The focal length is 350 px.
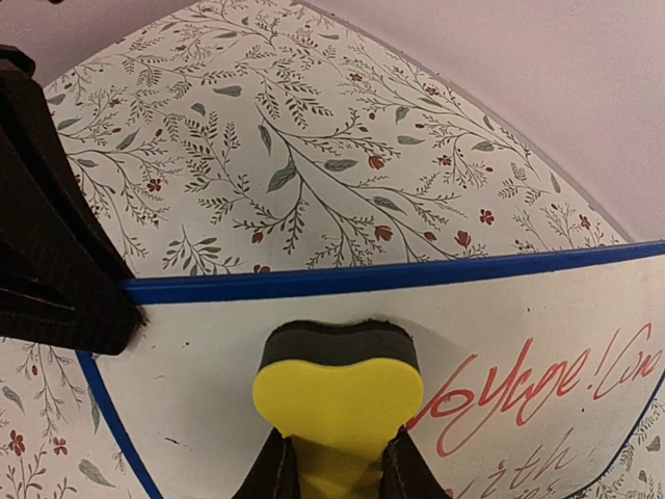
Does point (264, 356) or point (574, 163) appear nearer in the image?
point (264, 356)

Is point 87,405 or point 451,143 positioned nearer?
point 87,405

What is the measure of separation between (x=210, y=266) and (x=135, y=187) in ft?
0.350

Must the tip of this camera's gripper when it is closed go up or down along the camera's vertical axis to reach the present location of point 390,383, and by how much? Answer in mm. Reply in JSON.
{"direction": "up", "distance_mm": 23}

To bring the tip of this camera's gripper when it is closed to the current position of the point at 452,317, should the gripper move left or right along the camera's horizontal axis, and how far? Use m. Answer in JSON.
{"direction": "right", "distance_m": 0.032}

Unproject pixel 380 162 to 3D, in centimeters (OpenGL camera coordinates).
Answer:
(4.3, 7.9, -32.1)

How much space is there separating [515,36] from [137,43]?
1.544 feet

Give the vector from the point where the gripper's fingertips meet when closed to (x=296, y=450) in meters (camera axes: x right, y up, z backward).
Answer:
(-0.011, 0.003, 0.016)

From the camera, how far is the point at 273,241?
272 millimetres

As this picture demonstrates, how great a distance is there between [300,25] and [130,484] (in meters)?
0.527

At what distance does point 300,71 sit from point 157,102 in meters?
0.162

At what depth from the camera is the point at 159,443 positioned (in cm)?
9.5

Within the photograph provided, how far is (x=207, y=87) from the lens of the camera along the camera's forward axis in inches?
13.28

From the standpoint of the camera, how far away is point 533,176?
13.80 inches

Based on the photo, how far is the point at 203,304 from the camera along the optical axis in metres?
0.082

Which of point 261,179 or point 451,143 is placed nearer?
point 261,179

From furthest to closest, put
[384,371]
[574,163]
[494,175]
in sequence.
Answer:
[574,163] > [494,175] > [384,371]

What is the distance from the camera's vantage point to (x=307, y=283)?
0.084 m

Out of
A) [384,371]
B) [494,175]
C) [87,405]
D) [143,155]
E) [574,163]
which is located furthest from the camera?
[574,163]

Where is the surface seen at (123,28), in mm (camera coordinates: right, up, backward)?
(-299, 310, -374)

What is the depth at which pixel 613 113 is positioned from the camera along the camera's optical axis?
292 mm

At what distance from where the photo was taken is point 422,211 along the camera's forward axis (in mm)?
304

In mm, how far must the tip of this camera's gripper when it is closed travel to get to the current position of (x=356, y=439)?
20

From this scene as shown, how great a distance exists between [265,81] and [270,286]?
0.333 meters

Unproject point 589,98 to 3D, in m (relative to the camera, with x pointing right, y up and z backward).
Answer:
(0.288, 0.168, -0.303)

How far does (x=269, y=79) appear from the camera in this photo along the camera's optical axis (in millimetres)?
353
